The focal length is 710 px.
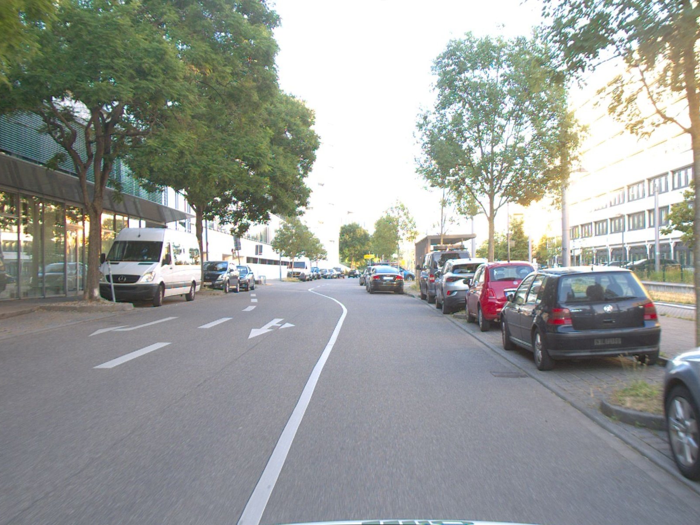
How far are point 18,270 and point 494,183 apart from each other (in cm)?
1601

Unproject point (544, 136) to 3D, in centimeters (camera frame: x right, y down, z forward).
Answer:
(501, -308, 1794)

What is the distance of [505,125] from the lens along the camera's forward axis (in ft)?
60.7

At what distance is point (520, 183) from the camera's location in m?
18.1

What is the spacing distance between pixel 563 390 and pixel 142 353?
666 centimetres

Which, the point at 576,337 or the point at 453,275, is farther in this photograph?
the point at 453,275

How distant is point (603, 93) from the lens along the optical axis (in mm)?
9045

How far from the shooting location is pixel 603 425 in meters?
6.79

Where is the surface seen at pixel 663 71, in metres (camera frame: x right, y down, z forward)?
(3.20, -1.86, 7.07)

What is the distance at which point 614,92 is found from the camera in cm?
850

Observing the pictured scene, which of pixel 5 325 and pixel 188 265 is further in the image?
pixel 188 265

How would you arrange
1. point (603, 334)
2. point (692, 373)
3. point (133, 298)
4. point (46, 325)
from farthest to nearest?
point (133, 298) → point (46, 325) → point (603, 334) → point (692, 373)

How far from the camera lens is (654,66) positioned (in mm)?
6600

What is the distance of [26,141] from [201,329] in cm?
1300

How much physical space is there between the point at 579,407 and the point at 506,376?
6.82 ft

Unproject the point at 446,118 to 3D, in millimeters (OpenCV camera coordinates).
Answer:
(2774, -3939, 20133)

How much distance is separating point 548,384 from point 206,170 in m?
13.1

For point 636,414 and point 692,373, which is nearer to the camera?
point 692,373

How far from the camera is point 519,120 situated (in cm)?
1889

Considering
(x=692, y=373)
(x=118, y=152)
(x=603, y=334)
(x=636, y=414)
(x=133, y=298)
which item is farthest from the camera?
(x=118, y=152)

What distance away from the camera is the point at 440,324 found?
18099 millimetres

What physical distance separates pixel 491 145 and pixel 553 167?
2862mm

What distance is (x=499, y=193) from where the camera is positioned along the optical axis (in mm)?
20794
